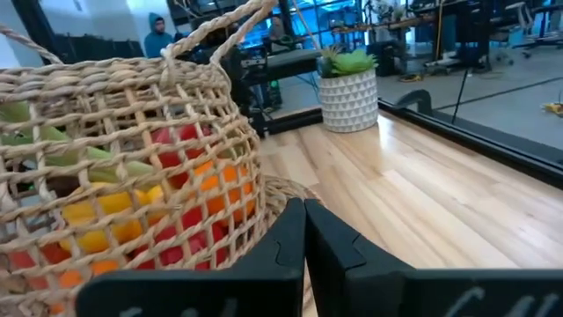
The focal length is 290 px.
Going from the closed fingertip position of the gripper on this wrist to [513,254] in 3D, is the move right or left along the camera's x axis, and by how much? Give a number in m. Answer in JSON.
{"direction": "right", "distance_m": 0.213}

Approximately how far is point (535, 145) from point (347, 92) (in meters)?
2.057

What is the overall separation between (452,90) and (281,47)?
9.542 feet

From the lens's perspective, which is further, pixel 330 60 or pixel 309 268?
pixel 330 60

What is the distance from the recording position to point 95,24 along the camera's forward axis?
3880 mm

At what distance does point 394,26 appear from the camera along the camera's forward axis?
449.1cm

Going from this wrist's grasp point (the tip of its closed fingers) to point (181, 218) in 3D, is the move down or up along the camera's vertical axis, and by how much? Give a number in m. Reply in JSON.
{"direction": "down", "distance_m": 0.030}

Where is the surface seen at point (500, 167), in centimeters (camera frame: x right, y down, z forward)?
(31.5, 1.2, 40.2)

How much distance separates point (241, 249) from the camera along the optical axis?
282mm

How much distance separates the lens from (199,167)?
9.75 inches

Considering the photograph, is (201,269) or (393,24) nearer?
(201,269)

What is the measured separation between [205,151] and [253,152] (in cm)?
6.9

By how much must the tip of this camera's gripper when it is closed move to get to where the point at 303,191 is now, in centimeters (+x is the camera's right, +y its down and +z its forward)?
(2.5, 3.1, 33.0)

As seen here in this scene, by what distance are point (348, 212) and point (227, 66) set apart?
1.060 ft

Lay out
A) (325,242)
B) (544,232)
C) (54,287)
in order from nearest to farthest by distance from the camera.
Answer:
(325,242)
(54,287)
(544,232)

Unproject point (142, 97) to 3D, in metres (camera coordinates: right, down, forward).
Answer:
(-0.115, -0.052, 0.240)

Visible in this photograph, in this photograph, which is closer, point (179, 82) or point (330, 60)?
point (179, 82)

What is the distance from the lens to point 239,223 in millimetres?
284

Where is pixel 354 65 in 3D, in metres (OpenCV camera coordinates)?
(0.160, -0.199, 0.604)

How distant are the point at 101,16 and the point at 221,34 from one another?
174.09 inches

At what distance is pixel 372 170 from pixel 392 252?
19.0 centimetres

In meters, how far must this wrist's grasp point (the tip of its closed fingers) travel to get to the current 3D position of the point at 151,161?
0.161

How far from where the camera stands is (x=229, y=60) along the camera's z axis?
1.672ft

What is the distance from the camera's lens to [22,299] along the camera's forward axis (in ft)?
0.640

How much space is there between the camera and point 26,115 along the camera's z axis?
7.98 inches

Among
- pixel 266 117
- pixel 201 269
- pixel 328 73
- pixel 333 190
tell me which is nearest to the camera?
pixel 201 269

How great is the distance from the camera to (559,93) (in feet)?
8.525
